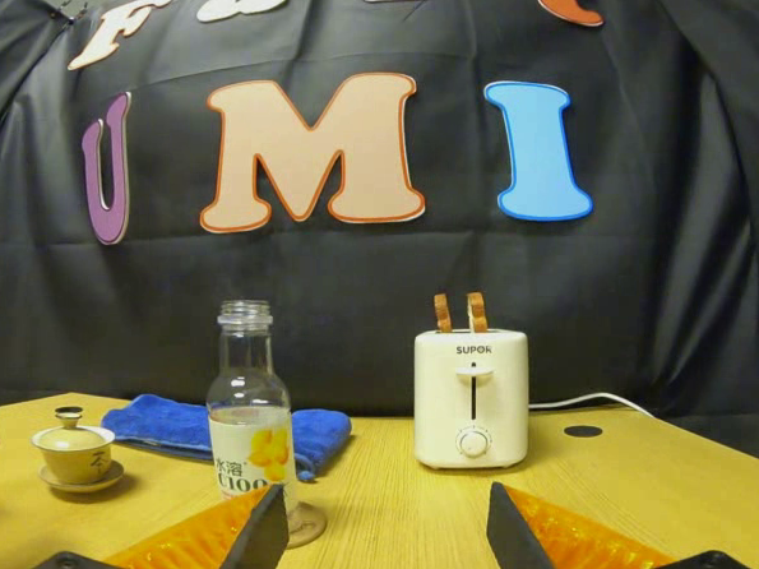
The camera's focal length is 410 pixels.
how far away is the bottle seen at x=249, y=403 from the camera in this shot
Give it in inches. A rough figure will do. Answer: The depth is 11in.
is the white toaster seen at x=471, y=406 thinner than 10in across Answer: Yes
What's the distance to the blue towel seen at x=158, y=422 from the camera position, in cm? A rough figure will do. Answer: Maybe 47cm.
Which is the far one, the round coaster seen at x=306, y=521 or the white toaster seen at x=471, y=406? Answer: I'd go with the white toaster.
